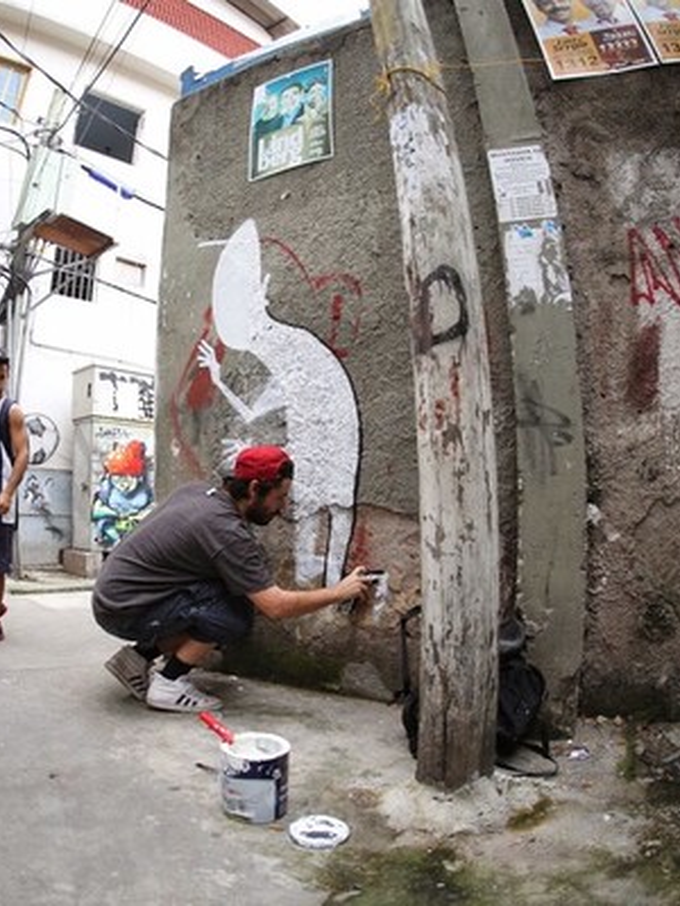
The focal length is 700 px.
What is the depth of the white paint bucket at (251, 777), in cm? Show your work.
Edge pixels: (255, 731), (255, 824)
Real size ≈ 27.5 cm
Size in the image = 824 - 731 = 93 px
Depth = focal length * real size / size in the image = 700 * 27.5 / 93 = 207.0 cm
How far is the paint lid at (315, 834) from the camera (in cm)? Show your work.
Edge pixels: (287, 832), (350, 832)
Real size ≈ 18.2 cm
Size in the image = 350 - 287 = 63 px
Depth = focal length * real size / size in the image = 700 * 18.2 / 63 = 202.2 cm
